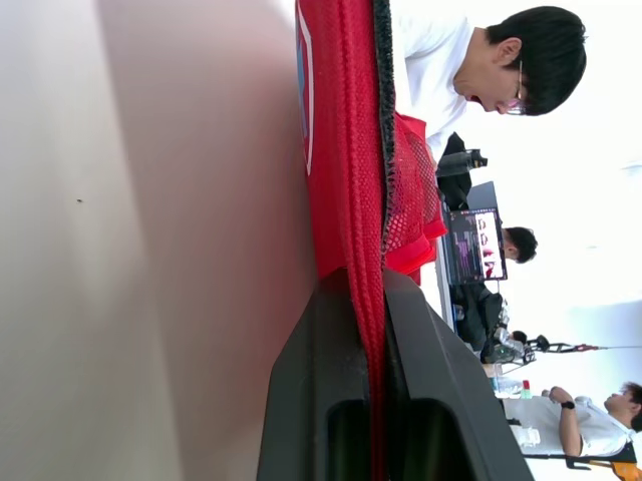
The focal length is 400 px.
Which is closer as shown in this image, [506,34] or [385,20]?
[385,20]

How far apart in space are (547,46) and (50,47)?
3.239 ft

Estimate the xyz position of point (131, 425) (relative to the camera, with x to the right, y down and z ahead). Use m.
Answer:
(-0.038, 0.036, 0.078)

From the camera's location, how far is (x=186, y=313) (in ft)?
0.307

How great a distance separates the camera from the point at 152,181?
9.6 centimetres

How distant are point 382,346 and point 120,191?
0.218 feet

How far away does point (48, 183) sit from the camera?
76 millimetres

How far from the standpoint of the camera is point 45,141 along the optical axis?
0.251ft

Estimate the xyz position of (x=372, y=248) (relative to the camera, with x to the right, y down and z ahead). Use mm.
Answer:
(8, 1, 66)

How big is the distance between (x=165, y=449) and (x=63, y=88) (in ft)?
0.258

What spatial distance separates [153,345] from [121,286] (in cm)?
1.4

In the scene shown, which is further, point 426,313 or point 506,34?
point 506,34

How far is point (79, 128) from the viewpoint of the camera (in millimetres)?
83

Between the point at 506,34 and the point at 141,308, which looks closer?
the point at 141,308

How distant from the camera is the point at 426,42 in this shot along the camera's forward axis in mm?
839

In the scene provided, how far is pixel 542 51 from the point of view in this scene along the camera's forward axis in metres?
0.829

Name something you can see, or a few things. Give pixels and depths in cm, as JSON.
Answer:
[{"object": "red fabric", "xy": [345, 150], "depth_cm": 6.5}]

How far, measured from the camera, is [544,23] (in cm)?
82.1
